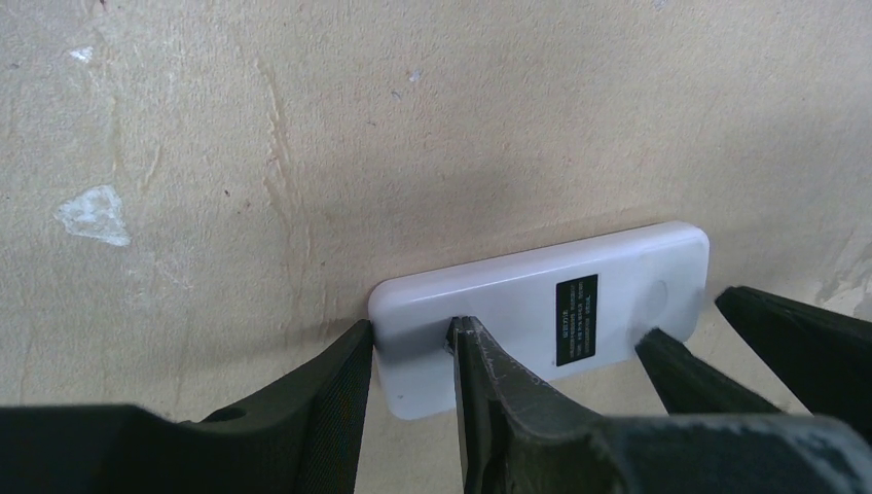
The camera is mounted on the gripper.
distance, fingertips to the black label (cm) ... 5.8
